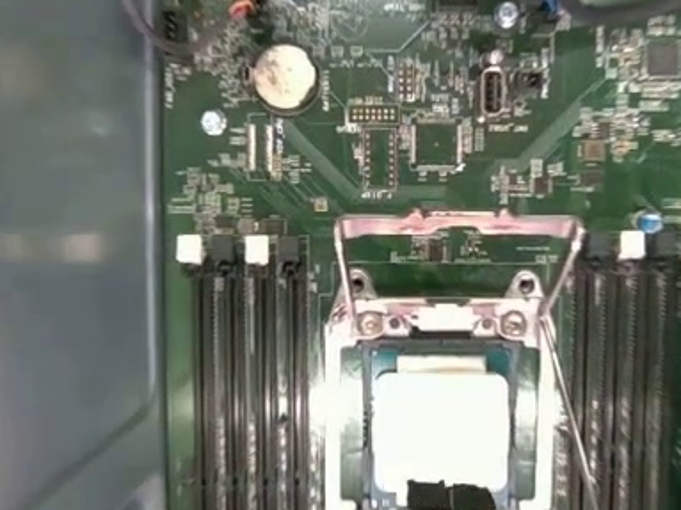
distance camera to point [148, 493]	23.8 cm
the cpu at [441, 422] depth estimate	22.8 cm
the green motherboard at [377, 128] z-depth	23.1 cm
